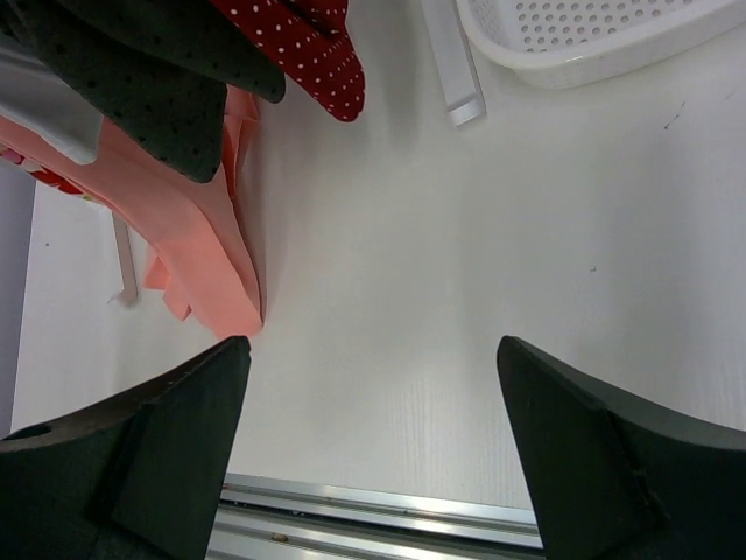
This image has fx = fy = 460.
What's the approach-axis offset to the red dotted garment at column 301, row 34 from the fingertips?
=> 20.1 centimetres
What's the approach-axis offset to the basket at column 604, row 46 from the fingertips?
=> 22.5 centimetres
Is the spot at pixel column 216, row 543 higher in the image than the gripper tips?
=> no
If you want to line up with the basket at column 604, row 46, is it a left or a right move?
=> right
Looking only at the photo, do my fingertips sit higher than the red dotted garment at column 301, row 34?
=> no
